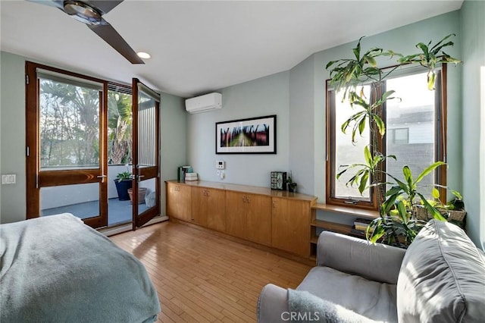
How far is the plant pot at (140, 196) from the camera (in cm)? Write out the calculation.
Endpoints: (127, 192), (146, 192)
Real span ≈ 32.0 cm
Span in the image = 146 − 127 = 19 px
Focal length ≈ 210 px
Depth = focal length × real span / span in the image = 210 × 32.0 / 19 = 353.7 cm
